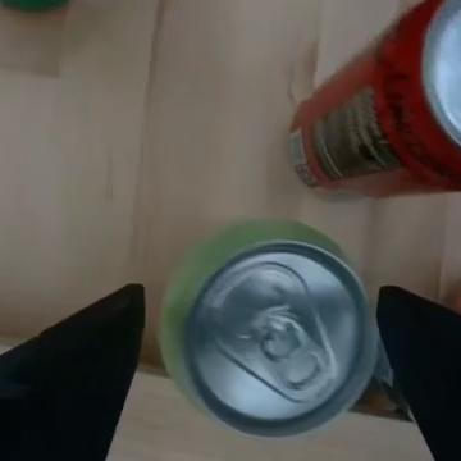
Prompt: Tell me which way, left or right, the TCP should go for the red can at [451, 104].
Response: right

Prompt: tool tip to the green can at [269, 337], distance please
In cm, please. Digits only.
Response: 0.8

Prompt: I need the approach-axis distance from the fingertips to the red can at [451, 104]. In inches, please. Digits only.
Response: 1.0

